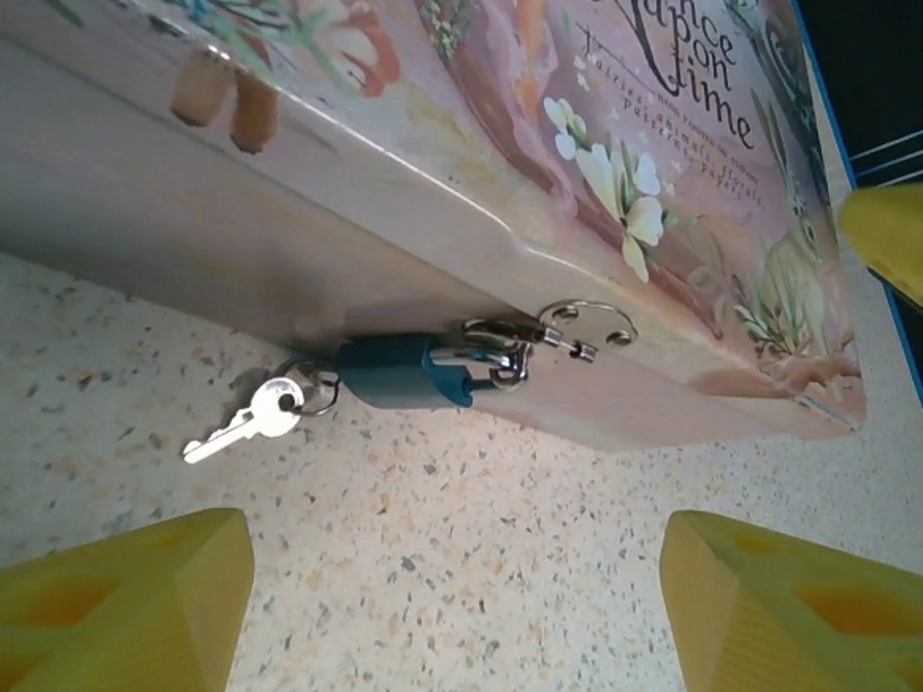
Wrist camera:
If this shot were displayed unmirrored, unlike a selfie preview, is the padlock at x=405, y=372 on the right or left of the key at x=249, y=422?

right

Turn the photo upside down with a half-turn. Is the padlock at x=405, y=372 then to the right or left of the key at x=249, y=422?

left

